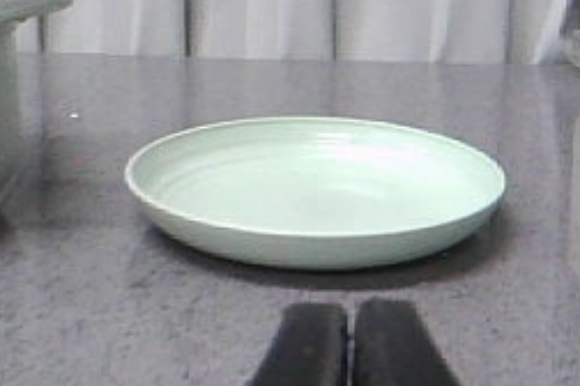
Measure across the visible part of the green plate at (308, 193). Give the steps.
True size ≈ 18.9 cm
Edges: (134, 193), (500, 193)
Size in the image = 500 - 134 = 366 px
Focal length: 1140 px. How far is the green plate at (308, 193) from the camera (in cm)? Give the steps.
Distance from the camera = focal length × true size / size in the image = 1140 × 18.9 / 366 = 58.9 cm
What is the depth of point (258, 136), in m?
0.684
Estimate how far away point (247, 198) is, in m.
0.615
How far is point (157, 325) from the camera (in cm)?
47.9
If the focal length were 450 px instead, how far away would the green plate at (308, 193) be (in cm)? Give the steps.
Distance from the camera = focal length × true size / size in the image = 450 × 18.9 / 366 = 23.2 cm
